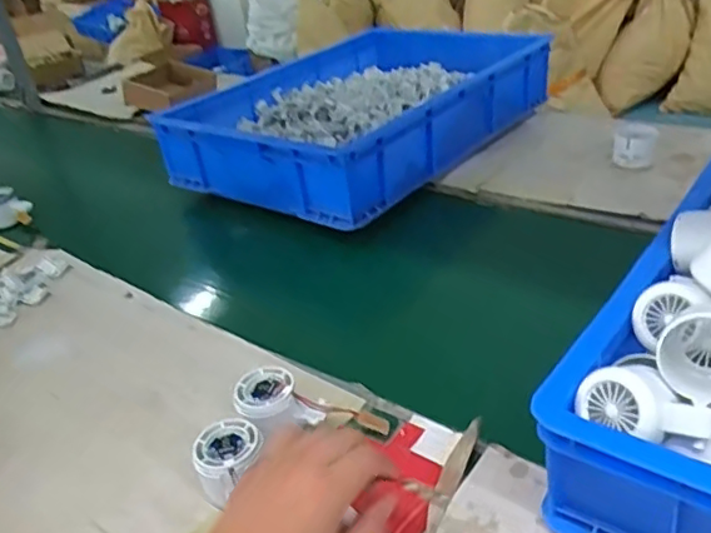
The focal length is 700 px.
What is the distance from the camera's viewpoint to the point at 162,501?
618 millimetres

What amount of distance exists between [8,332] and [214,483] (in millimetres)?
460

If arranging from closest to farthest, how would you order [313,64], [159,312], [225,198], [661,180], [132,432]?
[132,432] → [159,312] → [661,180] → [225,198] → [313,64]

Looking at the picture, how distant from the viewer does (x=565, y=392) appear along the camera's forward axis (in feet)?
1.584

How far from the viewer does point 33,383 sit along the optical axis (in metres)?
0.798

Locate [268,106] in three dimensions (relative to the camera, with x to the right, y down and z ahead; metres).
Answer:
(-0.154, -0.283, 1.239)

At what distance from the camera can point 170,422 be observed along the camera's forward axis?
70.0 cm

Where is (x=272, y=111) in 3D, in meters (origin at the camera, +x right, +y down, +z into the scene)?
(-0.147, -0.273, 1.235)

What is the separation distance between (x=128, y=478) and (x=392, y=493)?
0.924ft

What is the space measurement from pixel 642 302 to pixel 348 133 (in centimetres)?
64.3

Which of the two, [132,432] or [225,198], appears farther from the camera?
[225,198]

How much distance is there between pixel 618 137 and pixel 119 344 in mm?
742

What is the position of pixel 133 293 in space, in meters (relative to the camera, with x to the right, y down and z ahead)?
(-0.283, 0.034, 0.888)

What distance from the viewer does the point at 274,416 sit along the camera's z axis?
618mm

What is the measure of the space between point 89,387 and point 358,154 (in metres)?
0.428

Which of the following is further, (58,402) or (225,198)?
(225,198)

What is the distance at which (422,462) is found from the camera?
615 mm

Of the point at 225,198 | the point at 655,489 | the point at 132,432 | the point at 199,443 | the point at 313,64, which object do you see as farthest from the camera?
the point at 313,64

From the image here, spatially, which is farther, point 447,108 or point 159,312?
point 447,108

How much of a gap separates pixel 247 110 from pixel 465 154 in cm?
39.4

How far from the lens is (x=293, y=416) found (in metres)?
0.625

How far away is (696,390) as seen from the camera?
45.8cm

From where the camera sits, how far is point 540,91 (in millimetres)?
1246
